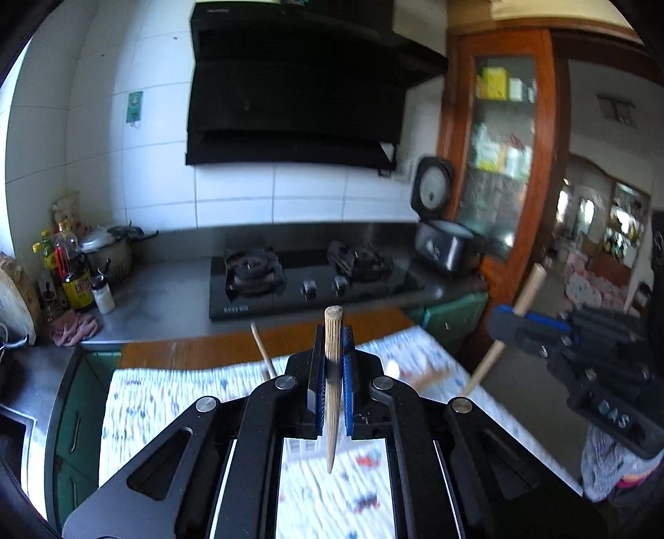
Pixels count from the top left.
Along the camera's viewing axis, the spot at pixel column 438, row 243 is 1012 millimetres out.
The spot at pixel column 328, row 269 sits 979 millimetres from the camera.
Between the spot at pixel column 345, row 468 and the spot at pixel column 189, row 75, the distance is 1239 millimetres.
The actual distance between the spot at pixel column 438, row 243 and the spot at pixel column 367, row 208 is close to 392 millimetres.
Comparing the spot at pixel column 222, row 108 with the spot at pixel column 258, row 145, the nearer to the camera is the spot at pixel column 222, row 108.
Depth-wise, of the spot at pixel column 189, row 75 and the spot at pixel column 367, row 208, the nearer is the spot at pixel column 189, row 75.
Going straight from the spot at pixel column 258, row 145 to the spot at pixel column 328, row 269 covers 549 millimetres.
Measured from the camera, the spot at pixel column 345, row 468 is 310 millimetres away.
